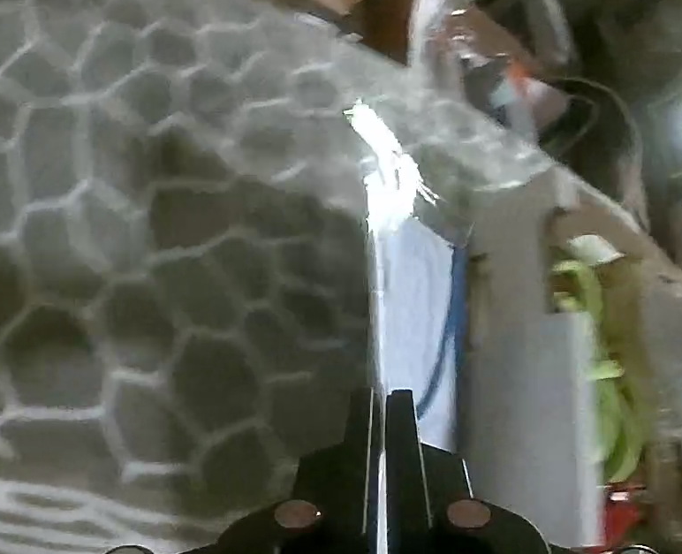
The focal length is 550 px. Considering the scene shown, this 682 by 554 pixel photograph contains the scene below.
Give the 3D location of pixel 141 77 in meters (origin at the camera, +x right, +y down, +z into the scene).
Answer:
(-0.082, -0.081, 0.202)

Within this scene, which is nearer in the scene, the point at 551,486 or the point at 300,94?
the point at 551,486

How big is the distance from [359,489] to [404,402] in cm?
3.5

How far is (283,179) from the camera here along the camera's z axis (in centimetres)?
22.6

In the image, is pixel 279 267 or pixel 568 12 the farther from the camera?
pixel 568 12

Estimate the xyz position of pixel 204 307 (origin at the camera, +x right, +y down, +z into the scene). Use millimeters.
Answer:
(-48, 10, 187)

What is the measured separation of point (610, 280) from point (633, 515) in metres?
0.127

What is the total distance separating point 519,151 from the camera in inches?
13.76

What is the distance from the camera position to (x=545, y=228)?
0.779ft

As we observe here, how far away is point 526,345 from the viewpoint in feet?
0.713

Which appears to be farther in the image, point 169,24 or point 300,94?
point 300,94

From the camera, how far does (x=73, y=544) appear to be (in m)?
0.133

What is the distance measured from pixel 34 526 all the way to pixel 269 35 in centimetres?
23.2

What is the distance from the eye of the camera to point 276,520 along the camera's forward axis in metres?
0.078

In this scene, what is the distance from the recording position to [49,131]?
17.3 centimetres

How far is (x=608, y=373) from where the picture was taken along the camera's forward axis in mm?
234

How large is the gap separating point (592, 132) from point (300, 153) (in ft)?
2.312

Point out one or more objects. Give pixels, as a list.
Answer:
- clear wrapper [416, 309]
